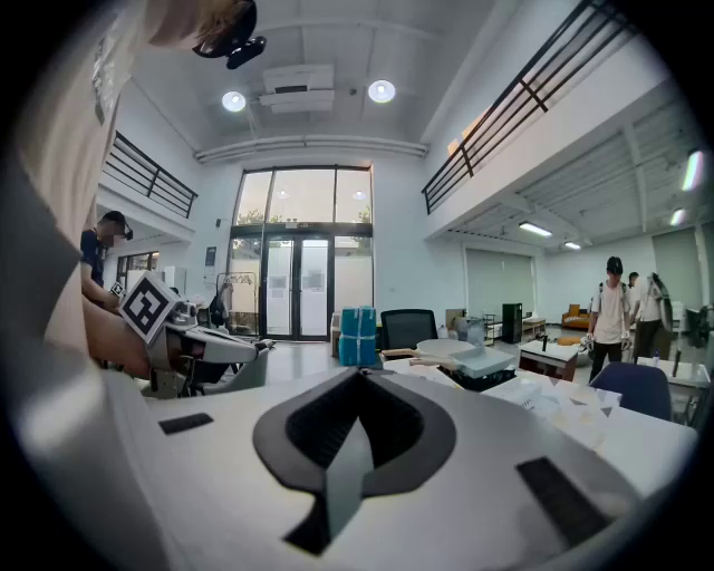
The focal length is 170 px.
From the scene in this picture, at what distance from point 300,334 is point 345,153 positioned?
4.750 metres

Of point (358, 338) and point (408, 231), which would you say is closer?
point (358, 338)

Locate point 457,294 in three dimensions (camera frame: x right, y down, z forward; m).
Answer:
(2.581, 0.313, 3.981)

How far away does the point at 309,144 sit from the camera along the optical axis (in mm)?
3457

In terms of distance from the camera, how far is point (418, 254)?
154.14 inches

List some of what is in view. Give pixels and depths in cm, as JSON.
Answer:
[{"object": "square pan", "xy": [492, 360], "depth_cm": 51.7}]

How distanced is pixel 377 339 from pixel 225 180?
5417 mm

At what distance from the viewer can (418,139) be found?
138.82 inches

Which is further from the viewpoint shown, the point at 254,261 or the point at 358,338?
the point at 254,261

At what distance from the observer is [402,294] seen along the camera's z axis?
380.2 centimetres

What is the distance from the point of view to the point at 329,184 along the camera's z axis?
13.335ft

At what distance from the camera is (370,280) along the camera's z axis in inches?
156.81

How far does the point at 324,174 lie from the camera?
160.53 inches

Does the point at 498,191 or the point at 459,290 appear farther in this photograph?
the point at 459,290

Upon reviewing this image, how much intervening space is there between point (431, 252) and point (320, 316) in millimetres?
3100

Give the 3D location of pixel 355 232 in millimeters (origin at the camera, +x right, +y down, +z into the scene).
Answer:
(-74, -1229, 3987)

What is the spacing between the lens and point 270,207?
384.9 cm

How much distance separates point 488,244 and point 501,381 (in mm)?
5333
